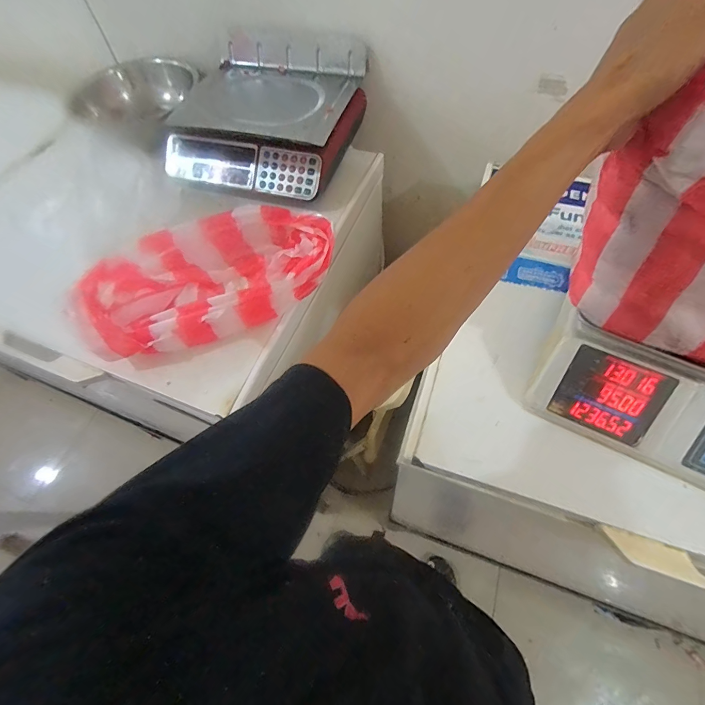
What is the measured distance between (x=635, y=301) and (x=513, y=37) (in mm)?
556

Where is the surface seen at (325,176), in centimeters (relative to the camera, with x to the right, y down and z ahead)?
(-5.3, -35.0, 73.9)

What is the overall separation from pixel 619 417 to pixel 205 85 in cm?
105.4

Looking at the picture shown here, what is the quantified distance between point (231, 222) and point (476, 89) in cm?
53.1

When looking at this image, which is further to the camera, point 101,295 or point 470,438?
point 101,295

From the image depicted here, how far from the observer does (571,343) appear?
48.6cm

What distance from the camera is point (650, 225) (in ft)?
1.098

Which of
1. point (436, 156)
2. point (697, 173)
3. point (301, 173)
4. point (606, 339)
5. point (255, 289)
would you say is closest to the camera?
point (697, 173)

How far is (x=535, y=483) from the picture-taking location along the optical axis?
0.499 metres

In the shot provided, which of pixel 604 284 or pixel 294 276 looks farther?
pixel 294 276

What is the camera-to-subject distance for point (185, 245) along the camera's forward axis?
0.646 metres

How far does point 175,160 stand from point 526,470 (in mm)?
857

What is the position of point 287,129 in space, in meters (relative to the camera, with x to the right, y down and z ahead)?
(-0.136, -0.466, 0.778)

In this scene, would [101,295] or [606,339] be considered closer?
[606,339]

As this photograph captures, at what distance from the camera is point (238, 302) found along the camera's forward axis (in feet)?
1.862

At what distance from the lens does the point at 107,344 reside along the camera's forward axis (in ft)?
1.895

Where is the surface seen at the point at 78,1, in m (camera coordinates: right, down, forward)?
(-0.653, -0.837, 0.888)

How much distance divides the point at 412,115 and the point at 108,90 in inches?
29.07

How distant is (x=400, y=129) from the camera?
31.70 inches

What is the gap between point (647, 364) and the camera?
17.56 inches

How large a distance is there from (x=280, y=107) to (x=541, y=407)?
2.682 ft

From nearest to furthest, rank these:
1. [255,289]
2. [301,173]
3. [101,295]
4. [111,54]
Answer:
[255,289] → [101,295] → [301,173] → [111,54]

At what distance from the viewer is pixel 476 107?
2.403 ft
